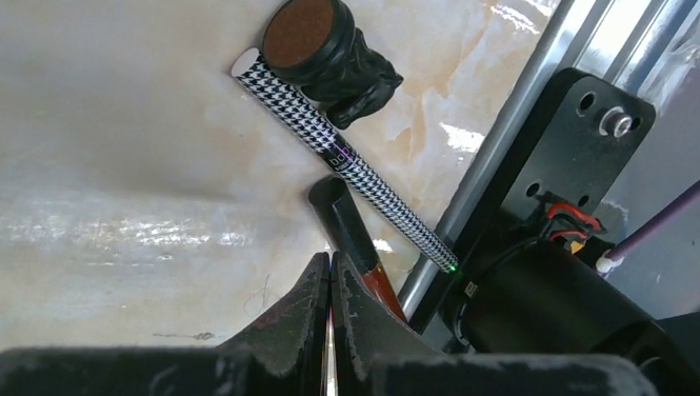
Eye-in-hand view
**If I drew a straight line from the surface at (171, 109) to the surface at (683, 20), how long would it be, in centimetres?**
20.5cm

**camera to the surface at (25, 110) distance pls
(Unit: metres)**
0.103m

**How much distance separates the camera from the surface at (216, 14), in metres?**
0.111m

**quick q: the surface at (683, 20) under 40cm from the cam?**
yep

